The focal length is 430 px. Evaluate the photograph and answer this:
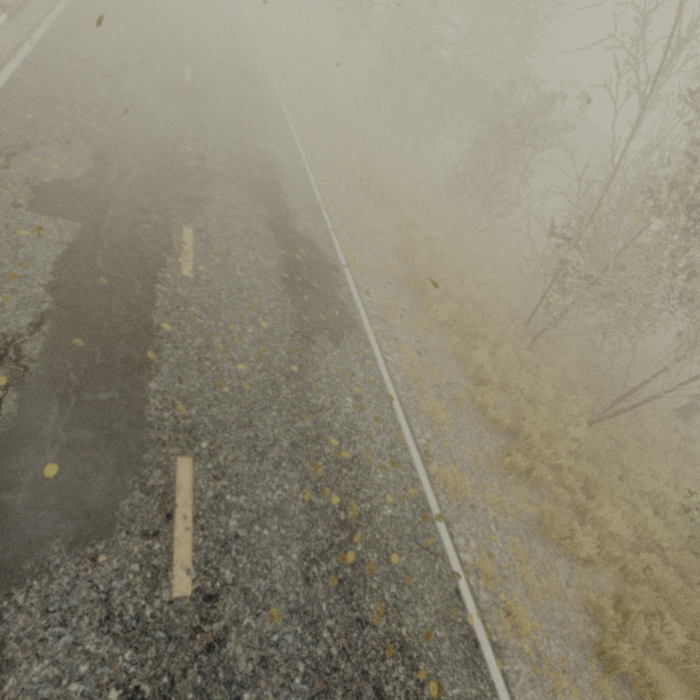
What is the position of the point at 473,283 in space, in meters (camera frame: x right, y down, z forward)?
(4.04, -2.15, 14.10)

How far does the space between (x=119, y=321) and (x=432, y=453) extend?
532 centimetres

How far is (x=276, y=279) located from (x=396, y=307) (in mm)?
3174

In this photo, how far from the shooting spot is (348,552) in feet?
16.7

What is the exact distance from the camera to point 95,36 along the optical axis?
13.0m

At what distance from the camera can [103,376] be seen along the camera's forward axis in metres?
5.24

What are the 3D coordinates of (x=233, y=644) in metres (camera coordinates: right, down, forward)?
(-1.08, 2.76, 3.88)

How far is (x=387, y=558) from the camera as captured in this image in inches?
209

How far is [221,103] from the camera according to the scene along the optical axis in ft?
45.4

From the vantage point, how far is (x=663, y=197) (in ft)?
29.5

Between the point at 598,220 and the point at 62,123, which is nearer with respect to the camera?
the point at 62,123

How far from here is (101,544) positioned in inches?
157

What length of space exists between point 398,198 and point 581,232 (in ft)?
20.9

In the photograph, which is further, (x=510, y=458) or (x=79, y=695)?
(x=510, y=458)

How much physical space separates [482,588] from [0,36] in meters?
15.7

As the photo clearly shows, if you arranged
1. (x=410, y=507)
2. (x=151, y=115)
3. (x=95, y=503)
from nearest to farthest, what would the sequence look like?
(x=95, y=503) < (x=410, y=507) < (x=151, y=115)

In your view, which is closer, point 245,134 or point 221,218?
point 221,218

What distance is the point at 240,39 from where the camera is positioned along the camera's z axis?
21407mm

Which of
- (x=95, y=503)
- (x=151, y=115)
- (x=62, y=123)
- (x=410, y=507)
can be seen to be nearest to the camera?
(x=95, y=503)

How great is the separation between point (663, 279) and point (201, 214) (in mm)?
10320

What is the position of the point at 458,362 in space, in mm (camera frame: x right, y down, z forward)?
(2566, 309, 10085)

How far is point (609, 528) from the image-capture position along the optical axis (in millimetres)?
7667

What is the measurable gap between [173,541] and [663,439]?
511 inches
